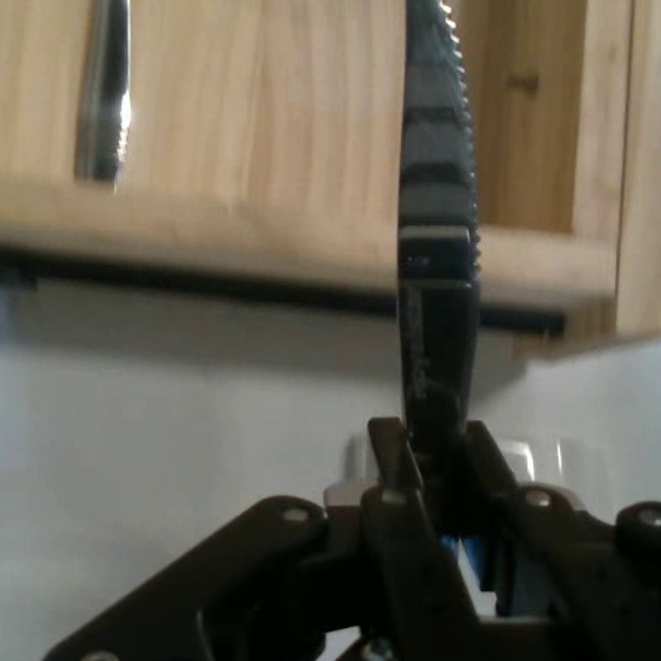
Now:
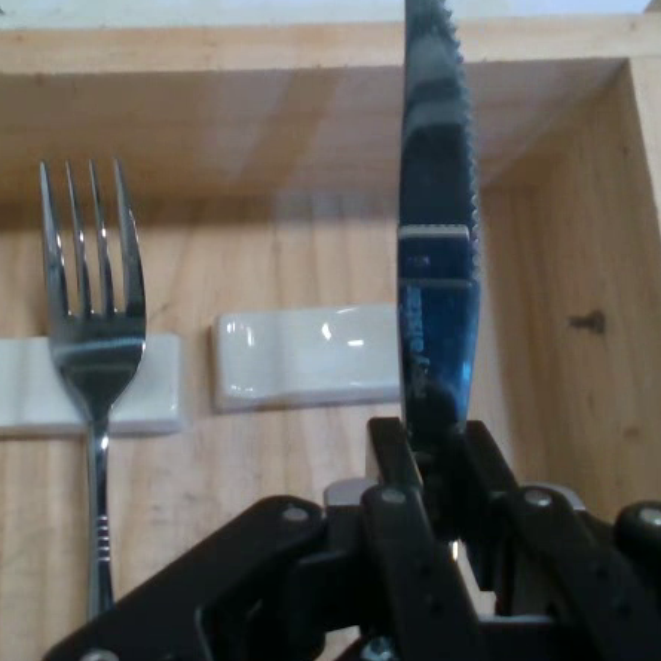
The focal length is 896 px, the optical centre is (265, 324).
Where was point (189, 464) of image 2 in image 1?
out of view
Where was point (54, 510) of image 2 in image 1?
out of view
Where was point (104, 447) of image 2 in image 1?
out of view
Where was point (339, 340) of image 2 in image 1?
out of view
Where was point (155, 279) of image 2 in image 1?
out of view
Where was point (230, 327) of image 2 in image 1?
out of view
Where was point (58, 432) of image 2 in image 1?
out of view
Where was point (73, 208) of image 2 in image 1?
out of view
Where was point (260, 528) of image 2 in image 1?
on the gripper
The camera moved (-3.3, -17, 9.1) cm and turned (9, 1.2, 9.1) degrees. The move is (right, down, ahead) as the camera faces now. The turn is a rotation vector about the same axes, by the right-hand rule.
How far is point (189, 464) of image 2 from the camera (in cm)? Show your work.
Match in image 1: out of view, so can't triangulate
Depth ≈ 31.4 cm
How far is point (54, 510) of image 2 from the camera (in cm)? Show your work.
Match in image 1: out of view, so can't triangulate
Depth ≈ 30.8 cm
